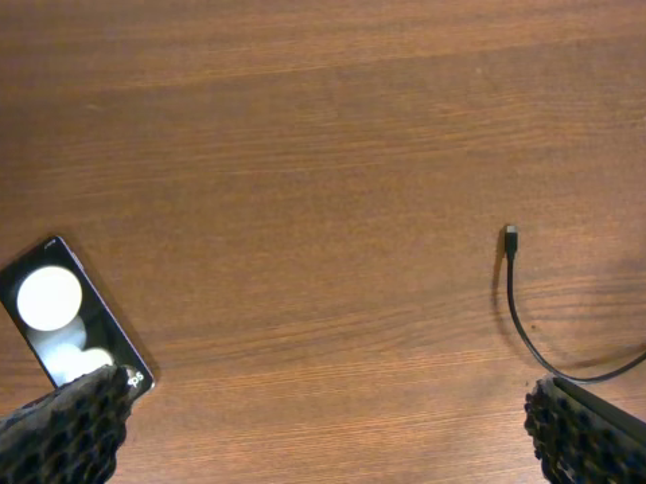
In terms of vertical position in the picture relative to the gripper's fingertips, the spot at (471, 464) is further down.
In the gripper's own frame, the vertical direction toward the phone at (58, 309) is down.
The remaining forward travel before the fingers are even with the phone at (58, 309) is 245 millimetres.
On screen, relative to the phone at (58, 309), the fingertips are lower.
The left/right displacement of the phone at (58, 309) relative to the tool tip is 246 millimetres to the left.
